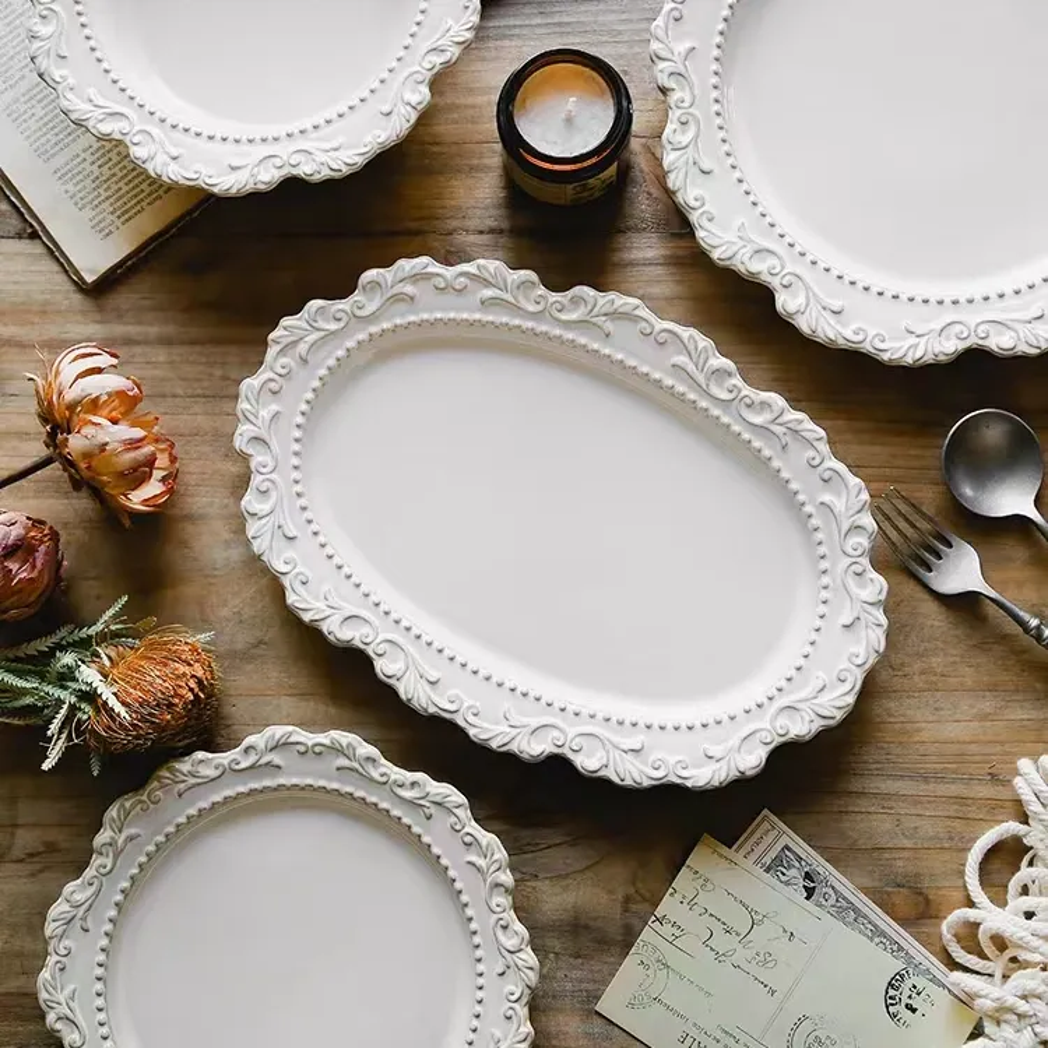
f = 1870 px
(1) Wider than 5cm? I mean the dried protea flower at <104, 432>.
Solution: Yes.
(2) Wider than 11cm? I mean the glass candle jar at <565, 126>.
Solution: No.
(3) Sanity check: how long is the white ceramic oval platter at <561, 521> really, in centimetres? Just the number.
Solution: 29.4
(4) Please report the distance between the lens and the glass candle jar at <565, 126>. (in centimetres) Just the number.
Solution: 81.3
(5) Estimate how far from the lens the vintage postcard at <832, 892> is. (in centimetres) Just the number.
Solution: 81.5
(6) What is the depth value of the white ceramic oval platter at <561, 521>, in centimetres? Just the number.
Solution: 81.9
